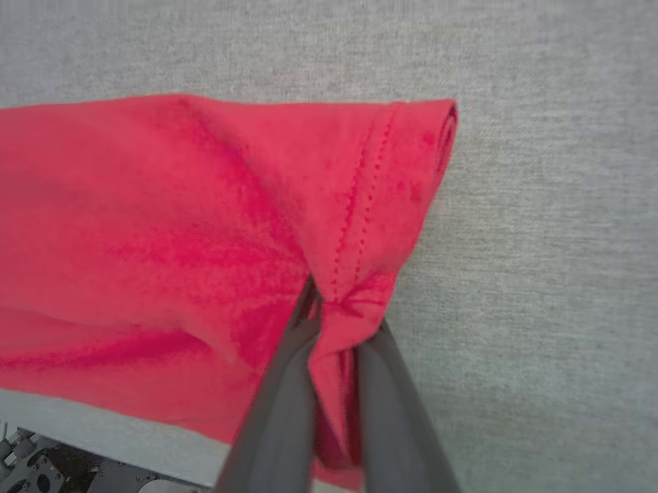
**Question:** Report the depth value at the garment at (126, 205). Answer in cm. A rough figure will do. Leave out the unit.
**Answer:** 12

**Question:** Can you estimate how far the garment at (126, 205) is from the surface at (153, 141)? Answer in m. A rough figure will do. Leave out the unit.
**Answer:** 0.03

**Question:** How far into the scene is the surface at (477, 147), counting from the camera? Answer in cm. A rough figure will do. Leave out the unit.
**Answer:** 11

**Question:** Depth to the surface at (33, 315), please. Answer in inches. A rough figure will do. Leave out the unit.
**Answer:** 6

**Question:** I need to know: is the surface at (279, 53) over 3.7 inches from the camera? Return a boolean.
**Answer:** true

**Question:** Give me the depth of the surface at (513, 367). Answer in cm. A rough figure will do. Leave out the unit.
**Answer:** 11

